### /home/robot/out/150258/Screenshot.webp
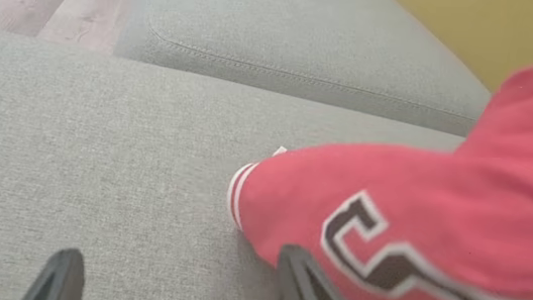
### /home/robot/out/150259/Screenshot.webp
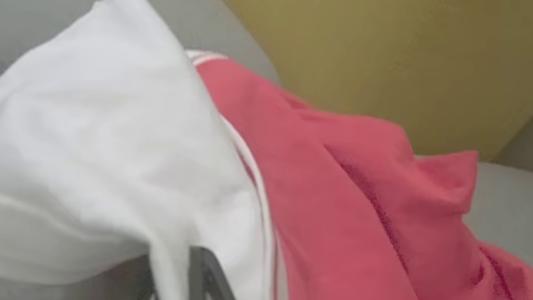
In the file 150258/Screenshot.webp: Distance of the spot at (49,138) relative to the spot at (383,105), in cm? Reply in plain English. I get 49.2 cm.
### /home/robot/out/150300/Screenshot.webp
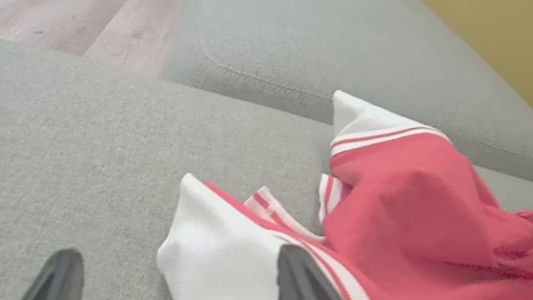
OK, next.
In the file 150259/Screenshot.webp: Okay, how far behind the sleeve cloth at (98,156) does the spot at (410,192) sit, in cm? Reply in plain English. 10.3 cm behind.
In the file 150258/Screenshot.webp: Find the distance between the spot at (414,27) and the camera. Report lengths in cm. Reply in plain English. Around 96.5 cm.
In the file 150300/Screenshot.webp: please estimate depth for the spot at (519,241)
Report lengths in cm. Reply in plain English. About 28.6 cm from the camera.
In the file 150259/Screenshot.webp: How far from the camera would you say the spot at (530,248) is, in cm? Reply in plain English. The depth is 38.4 cm.
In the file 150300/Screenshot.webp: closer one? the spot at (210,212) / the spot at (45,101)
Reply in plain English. The spot at (210,212) is nearer the lens.
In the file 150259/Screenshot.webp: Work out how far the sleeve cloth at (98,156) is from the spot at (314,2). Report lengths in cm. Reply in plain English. ~54.8 cm
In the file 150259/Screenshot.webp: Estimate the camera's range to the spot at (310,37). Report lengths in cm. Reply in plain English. Close to 62.2 cm.
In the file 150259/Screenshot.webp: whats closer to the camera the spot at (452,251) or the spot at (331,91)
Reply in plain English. Going with the spot at (452,251).
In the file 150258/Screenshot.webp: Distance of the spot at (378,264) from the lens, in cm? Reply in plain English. 13.0 cm.
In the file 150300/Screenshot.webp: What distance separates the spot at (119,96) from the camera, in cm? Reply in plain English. Roughly 39.0 cm from the viewpoint.
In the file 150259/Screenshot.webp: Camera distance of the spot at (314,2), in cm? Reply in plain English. 62.3 cm or so.
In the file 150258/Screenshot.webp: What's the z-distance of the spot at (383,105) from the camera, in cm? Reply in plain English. Somewhere near 69.0 cm.
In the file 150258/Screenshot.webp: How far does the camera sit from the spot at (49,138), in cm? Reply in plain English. Somewhere near 28.8 cm.
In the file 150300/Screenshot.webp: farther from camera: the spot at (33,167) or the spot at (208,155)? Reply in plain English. the spot at (208,155)
